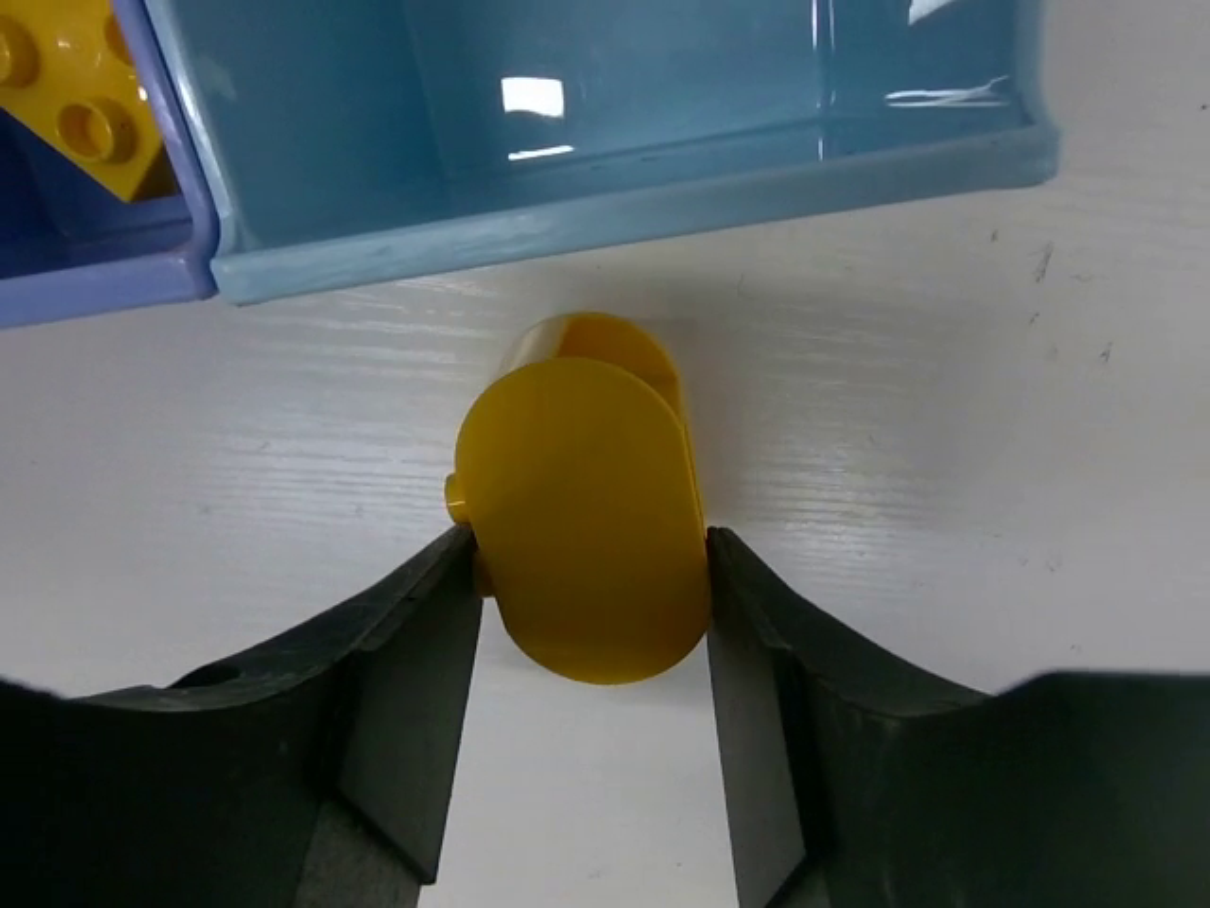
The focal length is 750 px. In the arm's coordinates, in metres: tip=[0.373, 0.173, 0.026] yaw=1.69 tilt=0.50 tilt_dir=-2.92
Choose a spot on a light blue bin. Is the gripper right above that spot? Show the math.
Light blue bin: pixel (380, 140)
Where the gripper would land: (592, 544)
Error right in the image ≈ -0.025 m
Error up in the image ≈ 0.075 m
Image right, in the arm's axes = (cos(yaw), sin(yaw)) = (cos(1.69), sin(1.69)) = (-0.119, 0.993)
Image up, in the arm's axes = (-sin(yaw), cos(yaw)) = (-0.993, -0.119)
Move = error right × image right + error up × image up = -0.025 × (-0.119, 0.993) + 0.075 × (-0.993, -0.119) = (-0.071, -0.034) m
Target = tip + move = (0.373, 0.173) + (-0.071, -0.034) = (0.302, 0.139) m
Length of the move = √((-0.071)² + (-0.034)²) = 0.079 m
Lined up (within 0.02 m)? 0.079 ≥ 0.02, so no
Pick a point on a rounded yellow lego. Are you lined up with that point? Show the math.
Rounded yellow lego: pixel (573, 483)
Where the gripper would land: (592, 544)
Error right in the image ≈ 0.000 m
Error up in the image ≈ 0.023 m
Image right, in the arm's axes = (cos(yaw), sin(yaw)) = (cos(1.69), sin(1.69)) = (-0.119, 0.993)
Image up, in the arm's axes = (-sin(yaw), cos(yaw)) = (-0.993, -0.119)
Move = error right × image right + error up × image up = 0.000 × (-0.119, 0.993) + 0.023 × (-0.993, -0.119) = (-0.023, -0.003) m
Target = tip + move = (0.373, 0.173) + (-0.023, -0.003) = (0.350, 0.170) m
Length of the move = √((-0.023)² + (-0.003)²) = 0.023 m
Lined up (within 0.02 m)? 0.023 ≥ 0.02, so no
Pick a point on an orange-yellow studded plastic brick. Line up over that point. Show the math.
Orange-yellow studded plastic brick: pixel (69, 84)
Where the gripper would land: (592, 544)
Error right in the image ≈ -0.073 m
Error up in the image ≈ 0.082 m
Image right, in the arm's axes = (cos(yaw), sin(yaw)) = (cos(1.69), sin(1.69)) = (-0.119, 0.993)
Image up, in the arm's axes = (-sin(yaw), cos(yaw)) = (-0.993, -0.119)
Move = error right × image right + error up × image up = -0.073 × (-0.119, 0.993) + 0.082 × (-0.993, -0.119) = (-0.073, -0.082) m
Target = tip + move = (0.373, 0.173) + (-0.073, -0.082) = (0.300, 0.091) m
Length of the move = √((-0.073)² + (-0.082)²) = 0.110 m
Lined up before moving (within 0.02 m)? 0.110 ≥ 0.02, so no
